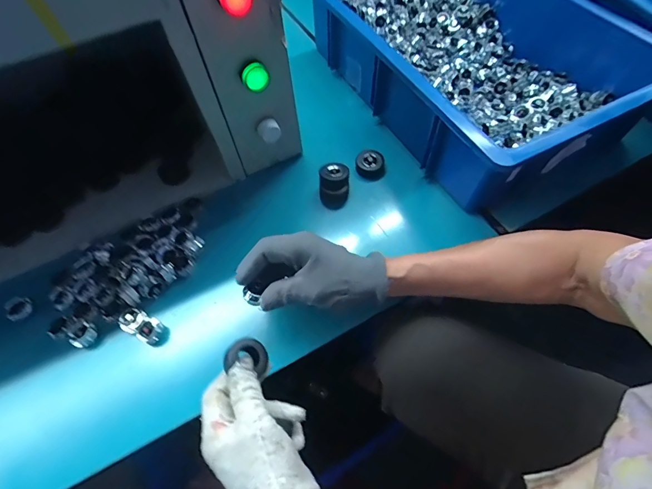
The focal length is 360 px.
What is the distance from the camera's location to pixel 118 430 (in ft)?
1.148

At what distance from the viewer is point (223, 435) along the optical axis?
279 mm

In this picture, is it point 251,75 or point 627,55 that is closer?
point 251,75

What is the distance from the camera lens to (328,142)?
0.609m

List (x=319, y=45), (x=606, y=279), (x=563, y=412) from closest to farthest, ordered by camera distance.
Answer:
(x=606, y=279), (x=563, y=412), (x=319, y=45)

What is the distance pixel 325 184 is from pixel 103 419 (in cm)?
34.4

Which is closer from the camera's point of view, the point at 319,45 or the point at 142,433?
the point at 142,433

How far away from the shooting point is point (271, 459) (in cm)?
25.7

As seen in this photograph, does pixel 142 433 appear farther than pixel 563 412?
No

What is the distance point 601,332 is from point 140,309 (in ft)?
1.564

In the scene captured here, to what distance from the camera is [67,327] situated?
0.388m

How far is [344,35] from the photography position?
1.688 feet

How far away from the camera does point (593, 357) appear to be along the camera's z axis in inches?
14.75

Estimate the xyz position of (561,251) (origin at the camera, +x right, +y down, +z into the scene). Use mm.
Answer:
(215, 6, 331)

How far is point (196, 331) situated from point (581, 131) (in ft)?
1.475

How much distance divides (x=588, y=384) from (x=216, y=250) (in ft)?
1.425

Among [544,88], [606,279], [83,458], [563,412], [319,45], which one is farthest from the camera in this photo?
[319,45]

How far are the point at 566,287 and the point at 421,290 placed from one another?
131 mm

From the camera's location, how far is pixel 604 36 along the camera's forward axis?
0.504m

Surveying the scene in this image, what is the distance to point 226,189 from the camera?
18.91 inches

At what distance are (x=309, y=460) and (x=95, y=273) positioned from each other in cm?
62.3

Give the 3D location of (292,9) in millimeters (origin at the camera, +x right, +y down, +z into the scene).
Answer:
(-79, -564, 871)

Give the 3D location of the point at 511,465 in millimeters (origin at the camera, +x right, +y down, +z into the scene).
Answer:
(201, 240, 394)
